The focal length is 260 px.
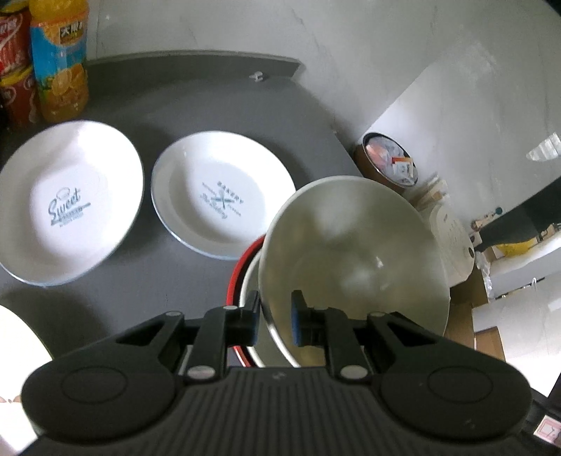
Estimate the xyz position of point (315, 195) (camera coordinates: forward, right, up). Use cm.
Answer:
(17.7, 2.7, 2.6)

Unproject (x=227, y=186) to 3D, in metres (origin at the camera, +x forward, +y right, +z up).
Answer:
(0.320, -0.061, 0.058)

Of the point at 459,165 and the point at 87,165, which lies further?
the point at 459,165

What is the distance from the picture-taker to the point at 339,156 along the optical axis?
18.06 inches

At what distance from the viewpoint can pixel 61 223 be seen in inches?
8.48

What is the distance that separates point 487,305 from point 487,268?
2.369 feet

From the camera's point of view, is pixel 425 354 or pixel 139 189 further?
pixel 139 189

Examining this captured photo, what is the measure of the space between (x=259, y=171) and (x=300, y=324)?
265 mm

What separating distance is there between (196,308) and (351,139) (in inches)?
38.26

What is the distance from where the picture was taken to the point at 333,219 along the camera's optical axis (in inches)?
7.71

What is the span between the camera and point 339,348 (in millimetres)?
71

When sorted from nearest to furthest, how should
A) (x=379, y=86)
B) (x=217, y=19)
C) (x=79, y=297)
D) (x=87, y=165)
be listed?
(x=79, y=297) < (x=87, y=165) < (x=217, y=19) < (x=379, y=86)

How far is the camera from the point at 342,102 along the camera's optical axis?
732 mm

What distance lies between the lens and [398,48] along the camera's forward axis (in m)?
0.554

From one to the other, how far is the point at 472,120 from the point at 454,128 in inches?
3.09

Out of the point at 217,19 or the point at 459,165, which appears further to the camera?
the point at 459,165

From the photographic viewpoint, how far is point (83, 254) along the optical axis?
8.38 inches

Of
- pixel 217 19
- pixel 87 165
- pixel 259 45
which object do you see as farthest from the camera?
pixel 259 45

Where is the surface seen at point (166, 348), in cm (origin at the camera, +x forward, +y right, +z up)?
(7.0, -3.4, -3.5)

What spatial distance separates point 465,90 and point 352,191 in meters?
0.833

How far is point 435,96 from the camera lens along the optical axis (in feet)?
2.314

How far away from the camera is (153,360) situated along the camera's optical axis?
60 mm

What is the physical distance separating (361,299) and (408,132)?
2.906 ft
